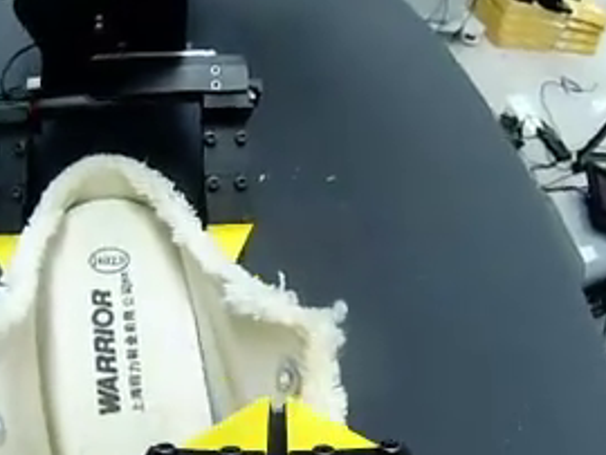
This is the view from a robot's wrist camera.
the shoe at (122, 377) camera depth: 163 mm
the point at (546, 16) distance from lens: 1887 mm
further back: the point at (503, 43) or the point at (411, 14): the point at (503, 43)
more remote of the point at (131, 361) and the point at (344, 39): the point at (344, 39)
